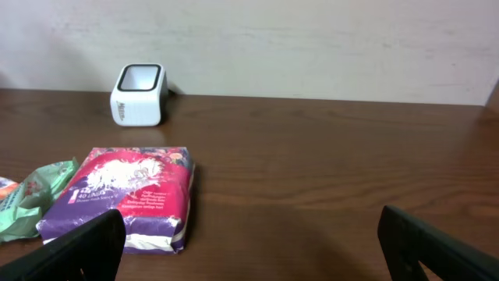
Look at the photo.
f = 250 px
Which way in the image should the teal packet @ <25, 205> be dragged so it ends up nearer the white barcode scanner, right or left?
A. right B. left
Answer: A.
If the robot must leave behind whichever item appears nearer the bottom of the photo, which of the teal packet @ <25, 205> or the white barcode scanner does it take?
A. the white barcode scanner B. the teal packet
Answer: A.
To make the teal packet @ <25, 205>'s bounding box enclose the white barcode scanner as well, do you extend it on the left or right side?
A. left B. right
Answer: B.
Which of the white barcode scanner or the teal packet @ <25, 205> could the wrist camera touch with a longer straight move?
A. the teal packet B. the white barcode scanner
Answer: B.
